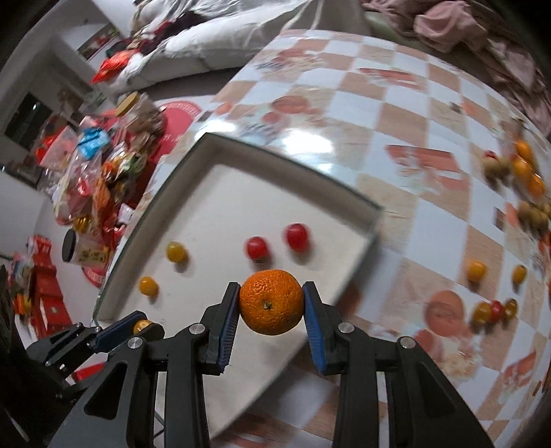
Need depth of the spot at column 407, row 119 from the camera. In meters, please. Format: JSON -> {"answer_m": 0.193}
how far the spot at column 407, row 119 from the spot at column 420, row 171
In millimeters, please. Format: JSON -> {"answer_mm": 81}
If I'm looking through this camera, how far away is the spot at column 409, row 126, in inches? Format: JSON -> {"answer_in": 7.5}
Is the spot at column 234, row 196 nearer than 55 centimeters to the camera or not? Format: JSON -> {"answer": true}
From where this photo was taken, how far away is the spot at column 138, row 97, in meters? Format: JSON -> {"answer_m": 0.492}
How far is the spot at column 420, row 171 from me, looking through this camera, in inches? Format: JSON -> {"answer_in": 6.9}
